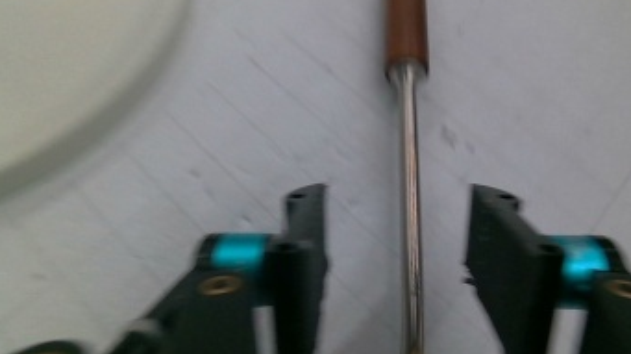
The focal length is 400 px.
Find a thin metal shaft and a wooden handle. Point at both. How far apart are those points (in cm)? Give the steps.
Thin metal shaft: at (404, 73), depth ≈ 15.3 cm
Wooden handle: at (406, 8), depth ≈ 16.0 cm
Difference across the image ≈ 2.9 cm
Depth difference = 16.0 − 15.3 = 0.7 cm
Total distance = √(difference across the image² + depth difference²) = √(2.9² + 0.7²) = 3.0 cm
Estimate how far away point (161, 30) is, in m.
0.15
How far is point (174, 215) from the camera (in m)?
0.14
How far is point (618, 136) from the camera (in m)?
0.17
